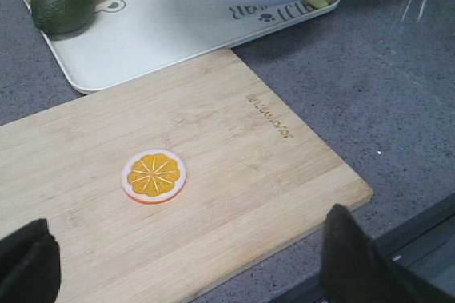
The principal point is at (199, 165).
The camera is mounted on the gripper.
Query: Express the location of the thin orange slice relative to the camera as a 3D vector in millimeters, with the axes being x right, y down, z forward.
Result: -40, 9, 346
